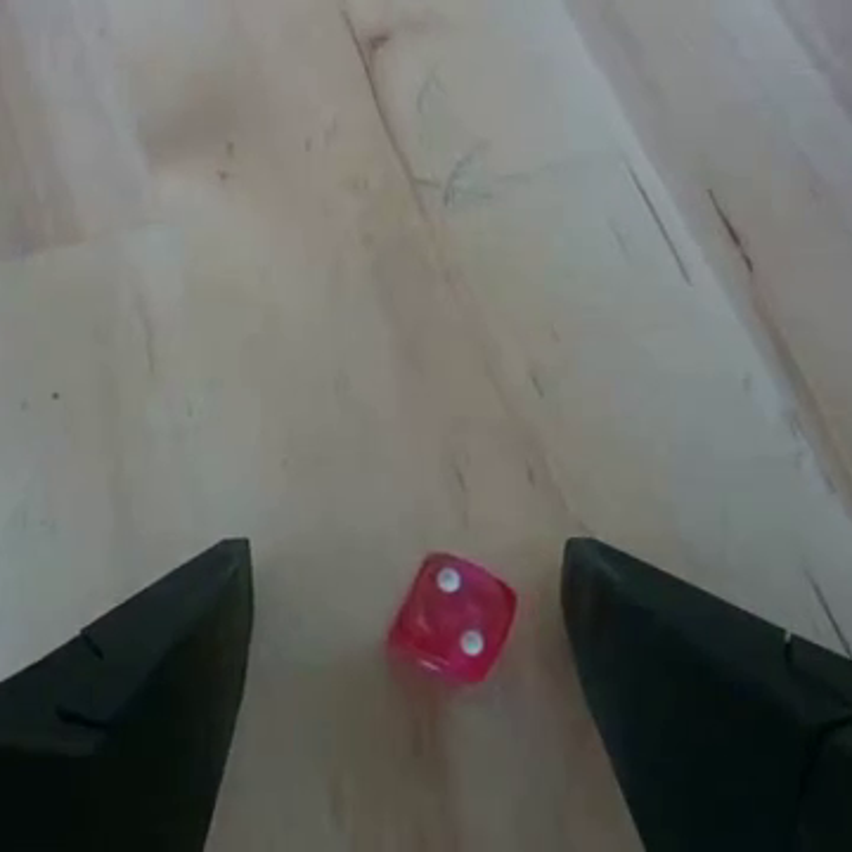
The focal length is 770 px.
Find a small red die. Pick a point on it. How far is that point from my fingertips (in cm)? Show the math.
Where the fingertips would meet: at (413, 567), depth: about 11.0 cm
Small red die: at (448, 630), depth: about 10.1 cm
Forward = object depth - fingertip depth = 10.1 - 11.0 = -0.9 cm
Right of the fingertips: about 0.4 cm
Down from the fingertips: about 0.7 cm
Straight-line distance = sqrt(forward^2 + right^2 + down^2) = sqrt((-0.9)^2 + 0.4^2 + 0.7^2) = 1.2 cm
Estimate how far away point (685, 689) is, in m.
0.076
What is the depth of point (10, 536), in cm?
11.1
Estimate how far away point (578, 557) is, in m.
0.103
